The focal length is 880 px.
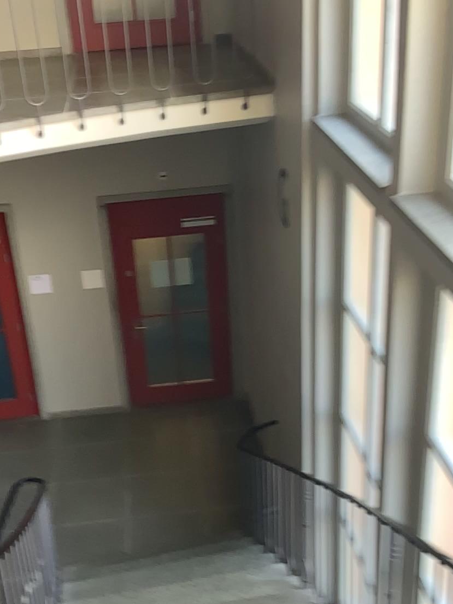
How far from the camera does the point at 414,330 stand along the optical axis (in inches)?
159

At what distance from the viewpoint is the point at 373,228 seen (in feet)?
14.1

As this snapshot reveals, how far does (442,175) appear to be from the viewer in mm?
3710

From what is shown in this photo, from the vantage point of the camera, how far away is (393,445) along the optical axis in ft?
14.3

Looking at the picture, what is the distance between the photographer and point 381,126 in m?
4.59

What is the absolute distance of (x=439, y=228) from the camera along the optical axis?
3.37 m

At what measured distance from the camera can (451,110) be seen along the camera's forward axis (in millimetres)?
3669

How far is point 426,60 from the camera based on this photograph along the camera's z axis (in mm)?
3564

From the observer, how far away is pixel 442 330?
150 inches
